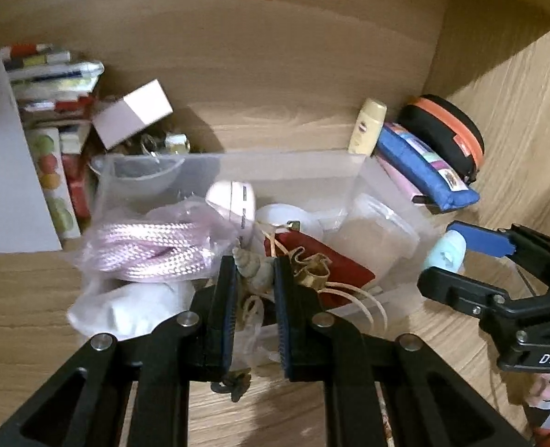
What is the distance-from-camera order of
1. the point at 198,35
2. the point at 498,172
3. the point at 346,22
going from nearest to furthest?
1. the point at 198,35
2. the point at 346,22
3. the point at 498,172

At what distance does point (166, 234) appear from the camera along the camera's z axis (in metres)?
0.117

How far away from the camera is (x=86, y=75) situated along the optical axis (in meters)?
0.165

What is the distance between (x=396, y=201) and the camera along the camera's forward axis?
0.254m

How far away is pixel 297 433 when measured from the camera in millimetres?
152

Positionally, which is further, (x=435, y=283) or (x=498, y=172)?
(x=498, y=172)

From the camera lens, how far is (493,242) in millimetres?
169

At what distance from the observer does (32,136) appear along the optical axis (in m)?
0.151

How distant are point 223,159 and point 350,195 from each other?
160mm

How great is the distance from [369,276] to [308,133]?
270 mm

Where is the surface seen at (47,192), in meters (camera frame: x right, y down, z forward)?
(-0.189, -0.020, 0.182)

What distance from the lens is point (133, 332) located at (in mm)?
105

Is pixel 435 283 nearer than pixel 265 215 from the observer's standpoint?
Yes

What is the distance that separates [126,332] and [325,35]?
1.215 feet

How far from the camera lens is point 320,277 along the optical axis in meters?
0.153

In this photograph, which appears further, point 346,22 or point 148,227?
point 346,22

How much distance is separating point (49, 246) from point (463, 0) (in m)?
0.653

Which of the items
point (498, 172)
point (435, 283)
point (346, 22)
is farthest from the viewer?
point (498, 172)

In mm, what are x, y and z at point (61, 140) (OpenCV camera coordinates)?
(-167, -60, 170)

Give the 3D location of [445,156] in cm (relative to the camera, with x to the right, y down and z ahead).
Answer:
(25.0, -9.0, 35.2)

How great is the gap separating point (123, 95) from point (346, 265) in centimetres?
28.0

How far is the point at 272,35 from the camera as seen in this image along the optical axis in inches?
10.99

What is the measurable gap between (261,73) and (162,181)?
184 millimetres
